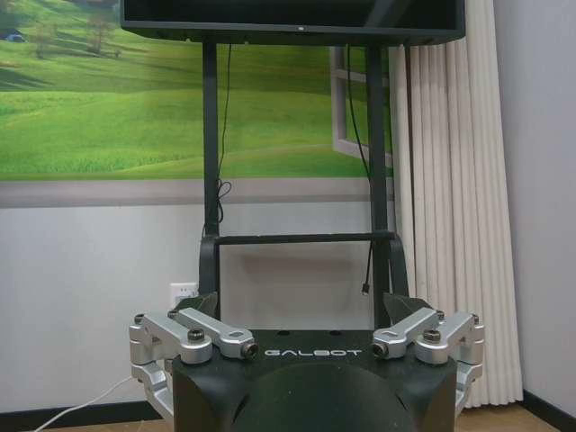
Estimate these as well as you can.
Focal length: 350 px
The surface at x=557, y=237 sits 102.1 cm from the camera.
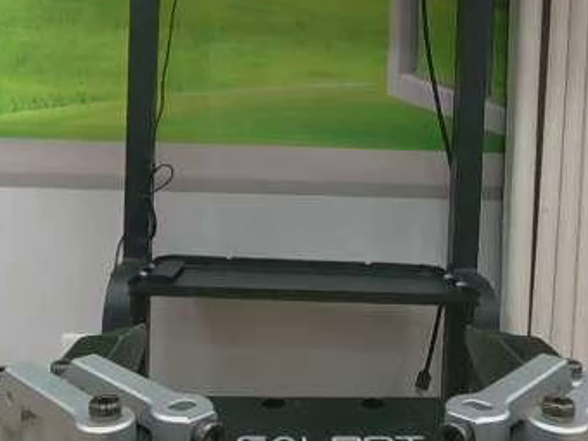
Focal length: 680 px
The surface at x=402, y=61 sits 119.2 cm from the camera.
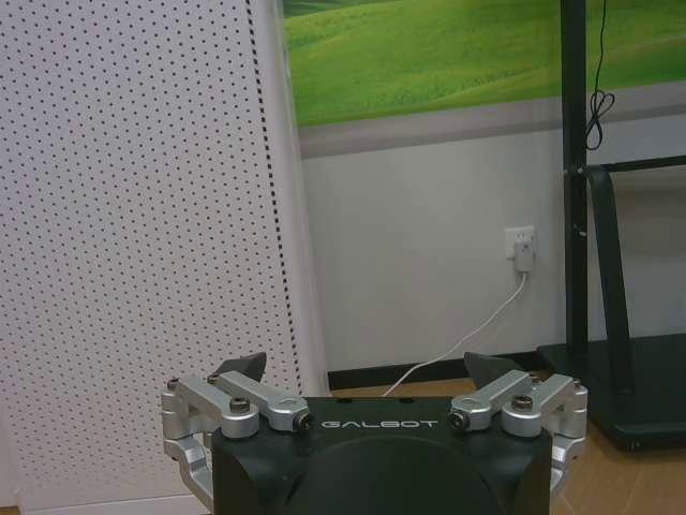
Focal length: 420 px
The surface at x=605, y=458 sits 86.6 cm from the camera.
